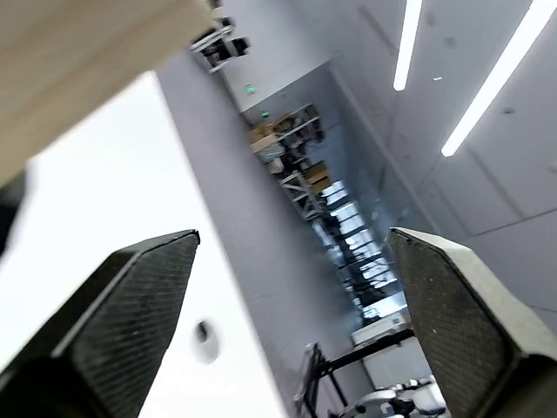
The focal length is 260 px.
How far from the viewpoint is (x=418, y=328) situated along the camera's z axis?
0.082 m

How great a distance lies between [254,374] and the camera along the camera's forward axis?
1.387 feet

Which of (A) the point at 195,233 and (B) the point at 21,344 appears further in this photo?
(B) the point at 21,344

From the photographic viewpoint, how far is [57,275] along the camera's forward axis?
0.753 feet

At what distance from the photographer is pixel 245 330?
18.39 inches

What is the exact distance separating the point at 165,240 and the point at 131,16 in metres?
0.056

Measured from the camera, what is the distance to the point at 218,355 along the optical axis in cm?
36.7

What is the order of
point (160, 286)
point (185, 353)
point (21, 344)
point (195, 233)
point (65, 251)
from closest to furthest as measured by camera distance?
point (160, 286) → point (195, 233) → point (21, 344) → point (65, 251) → point (185, 353)

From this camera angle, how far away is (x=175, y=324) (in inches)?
3.33

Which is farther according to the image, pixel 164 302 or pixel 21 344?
pixel 21 344

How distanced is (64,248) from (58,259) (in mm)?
14

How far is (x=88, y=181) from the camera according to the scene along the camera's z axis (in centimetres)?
31.4

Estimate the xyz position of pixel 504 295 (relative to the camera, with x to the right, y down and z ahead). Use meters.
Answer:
(0.046, 0.016, 0.057)

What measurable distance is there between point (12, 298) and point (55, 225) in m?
0.080

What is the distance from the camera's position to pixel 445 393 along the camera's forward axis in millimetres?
68

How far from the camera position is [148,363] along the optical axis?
69 mm

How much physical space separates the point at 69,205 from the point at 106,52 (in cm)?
28.5

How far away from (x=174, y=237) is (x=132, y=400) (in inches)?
1.71

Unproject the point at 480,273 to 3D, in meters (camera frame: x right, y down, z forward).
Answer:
(0.045, 0.012, 0.062)

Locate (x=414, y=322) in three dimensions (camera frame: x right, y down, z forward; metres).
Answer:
(0.040, 0.032, 0.084)

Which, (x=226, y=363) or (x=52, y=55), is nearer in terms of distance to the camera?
(x=52, y=55)

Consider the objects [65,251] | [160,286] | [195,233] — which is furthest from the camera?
[65,251]

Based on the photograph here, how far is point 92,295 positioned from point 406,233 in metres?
0.089
